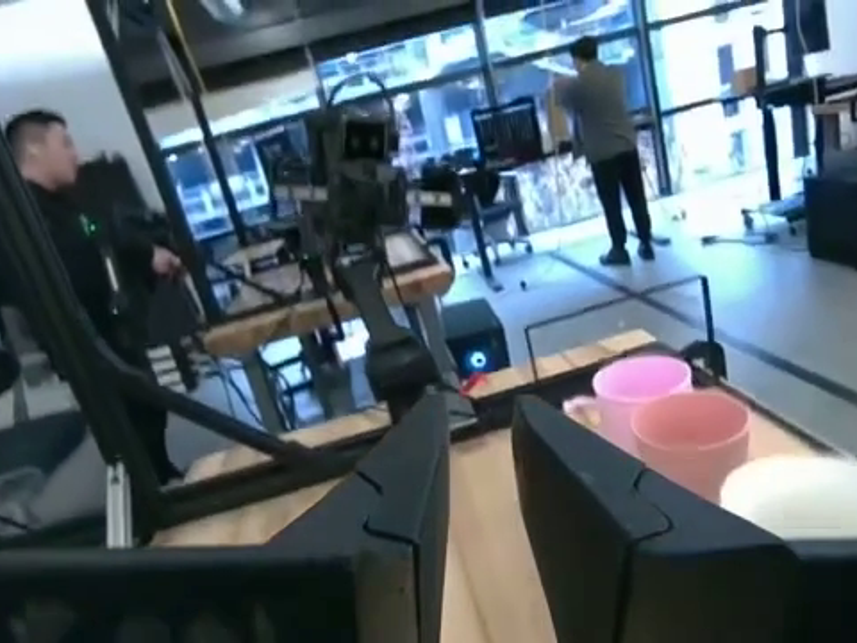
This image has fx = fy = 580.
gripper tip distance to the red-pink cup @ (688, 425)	39.2 cm
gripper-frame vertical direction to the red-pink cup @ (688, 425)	down
